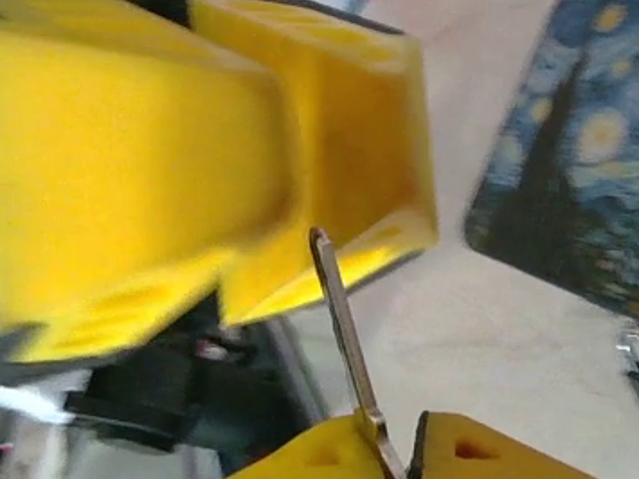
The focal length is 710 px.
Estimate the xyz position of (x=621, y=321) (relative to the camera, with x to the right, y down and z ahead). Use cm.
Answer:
(13.9, 3.8, 31.5)

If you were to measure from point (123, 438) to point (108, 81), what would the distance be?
43.4 cm

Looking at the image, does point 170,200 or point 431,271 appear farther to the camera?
point 431,271

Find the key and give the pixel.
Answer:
(346, 337)

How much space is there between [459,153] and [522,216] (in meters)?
0.183

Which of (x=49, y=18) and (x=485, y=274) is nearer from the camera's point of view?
(x=49, y=18)

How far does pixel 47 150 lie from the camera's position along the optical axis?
7.4 cm

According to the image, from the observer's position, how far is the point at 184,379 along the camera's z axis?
49.3cm

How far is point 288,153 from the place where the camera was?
0.072 m

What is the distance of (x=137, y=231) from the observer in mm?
74

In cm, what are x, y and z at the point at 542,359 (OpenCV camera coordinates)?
(11.1, 6.0, 34.7)

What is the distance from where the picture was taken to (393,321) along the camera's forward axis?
0.461 meters

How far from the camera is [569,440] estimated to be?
1.045 ft

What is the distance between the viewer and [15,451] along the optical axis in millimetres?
1121

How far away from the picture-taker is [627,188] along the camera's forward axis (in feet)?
0.797

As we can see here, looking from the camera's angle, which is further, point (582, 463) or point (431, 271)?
point (431, 271)

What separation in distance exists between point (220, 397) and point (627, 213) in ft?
1.117
